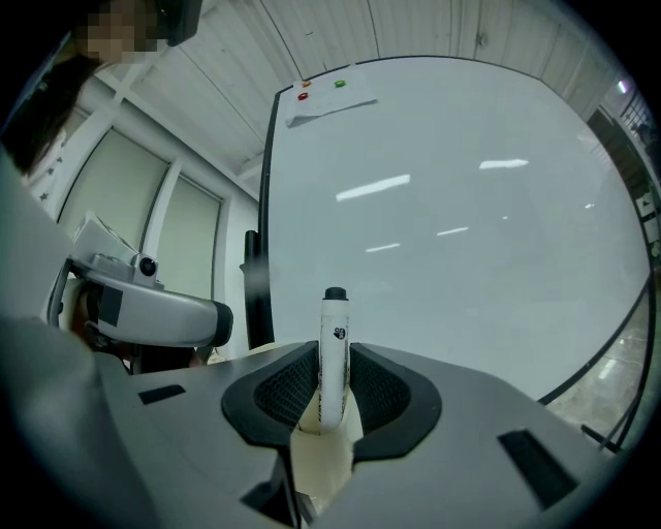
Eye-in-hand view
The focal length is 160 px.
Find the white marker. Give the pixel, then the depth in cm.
(334, 347), 9.4 cm
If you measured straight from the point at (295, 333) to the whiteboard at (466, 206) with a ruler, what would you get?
24.3 cm
